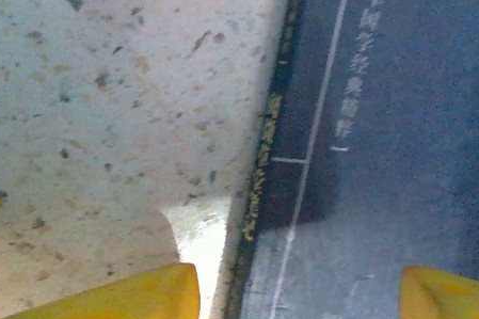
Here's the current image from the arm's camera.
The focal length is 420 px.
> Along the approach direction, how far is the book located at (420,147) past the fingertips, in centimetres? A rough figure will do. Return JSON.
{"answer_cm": 3}
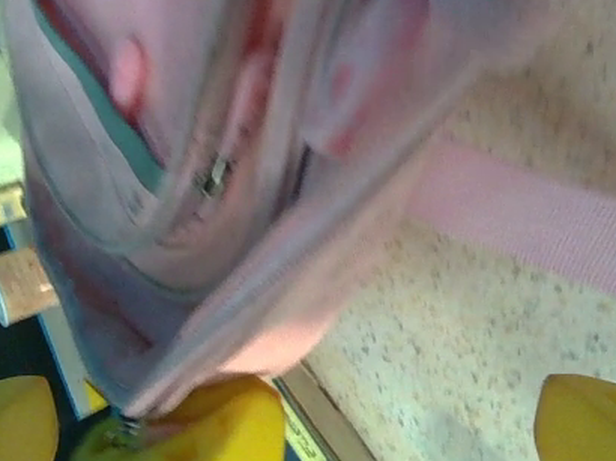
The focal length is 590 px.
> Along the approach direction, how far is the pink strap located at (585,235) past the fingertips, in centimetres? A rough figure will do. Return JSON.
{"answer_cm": 8}
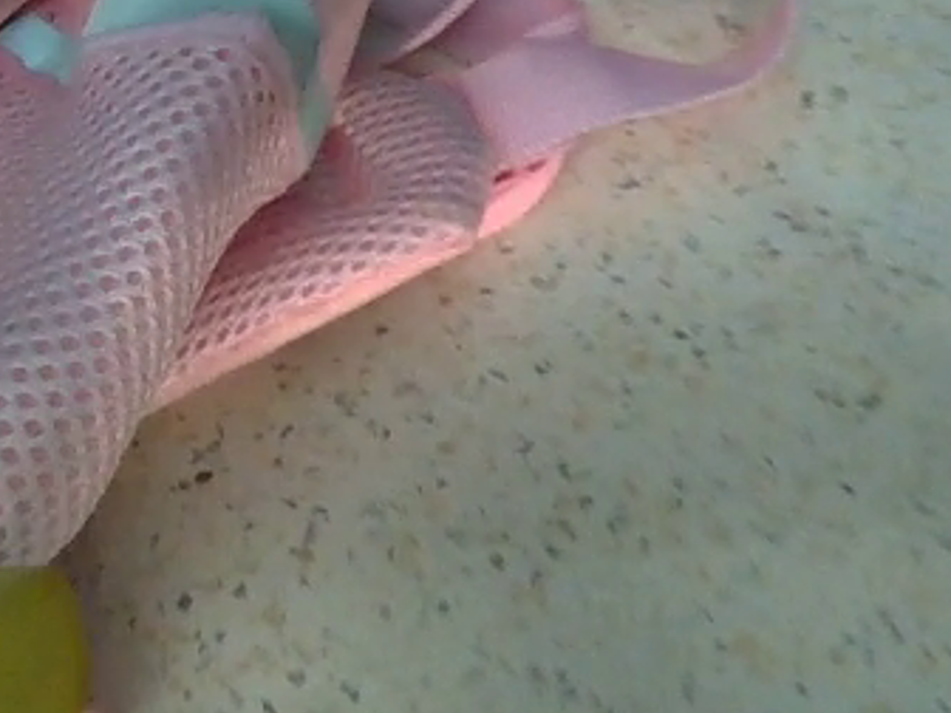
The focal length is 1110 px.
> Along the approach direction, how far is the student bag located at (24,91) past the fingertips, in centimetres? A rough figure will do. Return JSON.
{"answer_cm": 10}
